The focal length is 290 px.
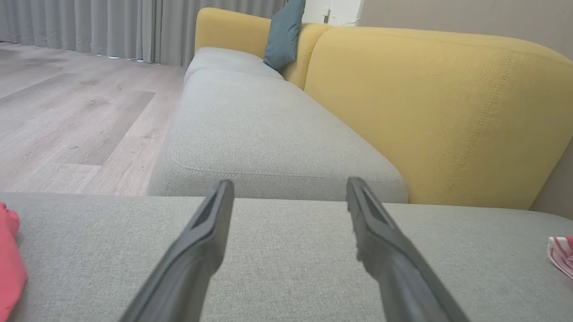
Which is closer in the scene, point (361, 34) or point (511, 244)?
point (511, 244)

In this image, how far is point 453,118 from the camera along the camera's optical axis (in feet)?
2.029

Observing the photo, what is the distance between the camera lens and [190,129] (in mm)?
656

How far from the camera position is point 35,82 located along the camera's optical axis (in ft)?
6.098

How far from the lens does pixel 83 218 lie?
0.307 meters

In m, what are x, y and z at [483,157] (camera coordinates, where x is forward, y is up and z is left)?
(0.598, 0.007, -0.415)

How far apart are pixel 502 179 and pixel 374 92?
0.429 meters

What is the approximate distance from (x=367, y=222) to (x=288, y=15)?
1.900 metres

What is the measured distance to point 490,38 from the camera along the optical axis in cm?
62.9

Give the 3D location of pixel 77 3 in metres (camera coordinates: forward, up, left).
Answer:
(2.887, 1.613, 2.139)

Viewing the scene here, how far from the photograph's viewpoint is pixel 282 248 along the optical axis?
0.303 m

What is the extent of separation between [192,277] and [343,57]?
1.204 metres

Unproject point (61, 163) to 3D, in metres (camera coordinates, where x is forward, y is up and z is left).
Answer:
(1.059, -0.010, 0.835)

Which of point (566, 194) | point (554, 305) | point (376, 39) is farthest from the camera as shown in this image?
point (376, 39)

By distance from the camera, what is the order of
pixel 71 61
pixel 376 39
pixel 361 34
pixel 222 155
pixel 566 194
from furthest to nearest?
pixel 71 61
pixel 361 34
pixel 376 39
pixel 566 194
pixel 222 155

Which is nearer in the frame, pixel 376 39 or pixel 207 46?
pixel 376 39

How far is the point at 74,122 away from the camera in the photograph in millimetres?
1407

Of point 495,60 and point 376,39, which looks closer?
point 495,60

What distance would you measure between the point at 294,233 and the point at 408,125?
0.538 metres

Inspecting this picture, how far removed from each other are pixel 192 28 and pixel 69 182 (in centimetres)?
280.2

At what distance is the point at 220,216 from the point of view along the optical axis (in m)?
0.089

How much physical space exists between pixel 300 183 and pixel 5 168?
1068 mm

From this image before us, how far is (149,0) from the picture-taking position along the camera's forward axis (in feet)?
9.891
